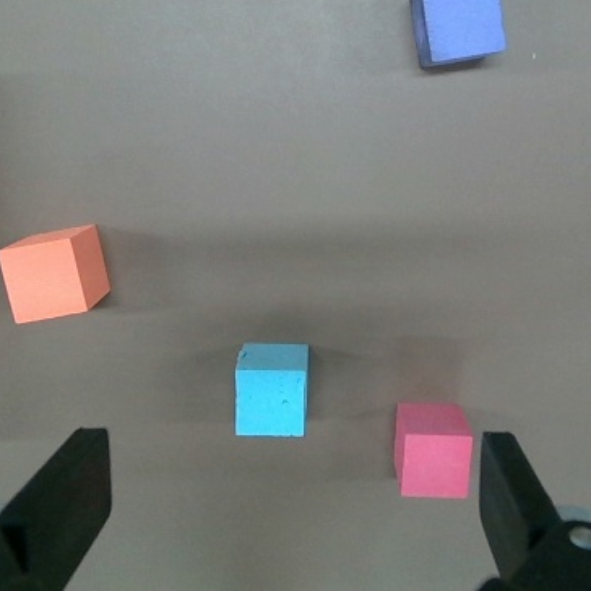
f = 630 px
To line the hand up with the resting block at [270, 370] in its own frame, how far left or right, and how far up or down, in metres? 0.045m to the left and 0.100m down
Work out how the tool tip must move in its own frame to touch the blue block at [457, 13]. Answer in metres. 0.100m to the right, 0.182m up and 0.332m forward
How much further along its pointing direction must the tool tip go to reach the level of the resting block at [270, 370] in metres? around 0.341m
